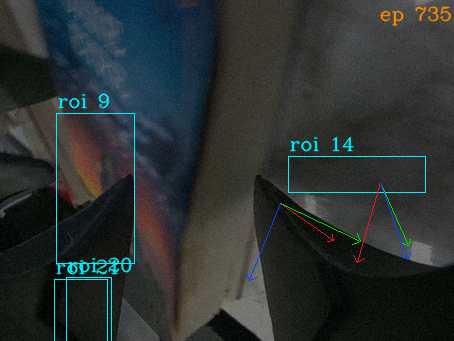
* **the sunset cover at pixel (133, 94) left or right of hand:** left
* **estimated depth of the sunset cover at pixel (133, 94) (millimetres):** 141
